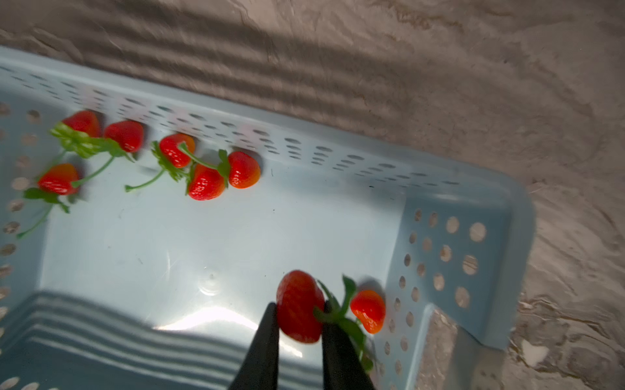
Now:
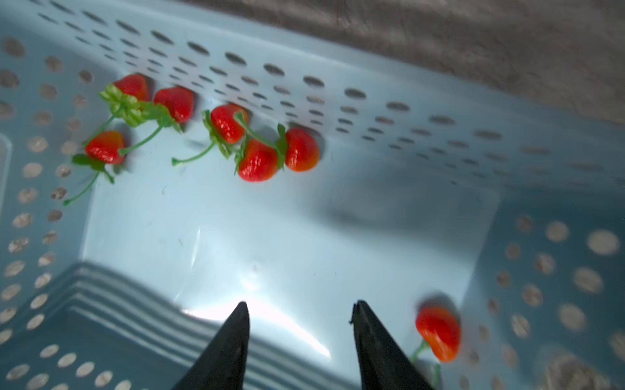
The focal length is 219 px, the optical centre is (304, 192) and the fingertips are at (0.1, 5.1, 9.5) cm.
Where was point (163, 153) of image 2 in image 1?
[117, 180]
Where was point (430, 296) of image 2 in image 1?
[361, 282]
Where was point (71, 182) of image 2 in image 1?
[23, 215]
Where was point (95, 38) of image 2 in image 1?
[42, 87]
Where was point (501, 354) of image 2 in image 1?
[406, 319]
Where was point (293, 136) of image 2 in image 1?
[234, 158]
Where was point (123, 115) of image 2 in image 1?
[75, 148]
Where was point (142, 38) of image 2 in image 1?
[85, 92]
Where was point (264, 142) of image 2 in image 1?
[208, 166]
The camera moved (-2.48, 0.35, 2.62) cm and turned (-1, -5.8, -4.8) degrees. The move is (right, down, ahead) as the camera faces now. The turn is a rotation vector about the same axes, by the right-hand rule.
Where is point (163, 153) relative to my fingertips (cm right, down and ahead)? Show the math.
In image 1: (117, 180)
Lens distortion: small, but non-square pixels can throw off triangulation
Depth by eye ≈ 15.6 cm
Right of the camera ≈ -10.0 cm
Down from the camera ≈ -2.6 cm
From the fingertips = (right, down, depth) - fingertips = (-10.0, -2.6, 15.6) - (0.1, 5.1, 9.5) = (-10.1, -7.7, 6.1) cm
Between the fingers? no
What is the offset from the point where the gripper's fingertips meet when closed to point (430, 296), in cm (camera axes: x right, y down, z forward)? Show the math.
In image 1: (361, 282)
Lens distortion: small
With the camera's turn undone = (361, 282) rotated by (1, 5.8, 4.8) degrees = (377, 286)
Parallax in x = 377 - 430 = -53 px
Pixels from centre = 377 - 304 = 73 px
Depth = (focal length * move right - pixels from centre * move ahead) / parallax = (219 * (-2.48) - 73 * 2.62) / (-53) = (-543.12 - 191.26) / (-53) = -734.38 / (-53) = 13.9 cm
Right of the camera ≈ 8.1 cm
Down from the camera ≈ 6.2 cm
From the fingertips = (right, down, depth) - fingertips = (8.1, 6.2, 13.9) - (0.1, 5.1, 9.5) = (8.0, 1.1, 4.4) cm
Between the fingers? no
